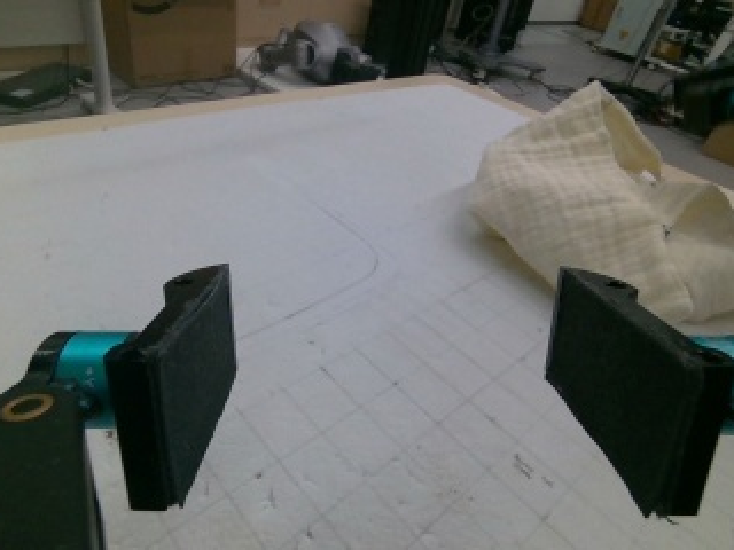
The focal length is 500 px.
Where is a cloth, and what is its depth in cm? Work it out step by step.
Position in the image: (604, 207)
Opposite edges: (513, 131), (723, 312)
Apparent span = √((723 - 513)² + (312 - 131)²) = 277 px
Actual span ≈ 15.9 cm
Distance = focal length · actual span / apparent span = 500 · 15.9 / 277 = 28.7 cm
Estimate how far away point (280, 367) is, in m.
0.204
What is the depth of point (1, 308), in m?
0.206
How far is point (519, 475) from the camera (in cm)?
18.1
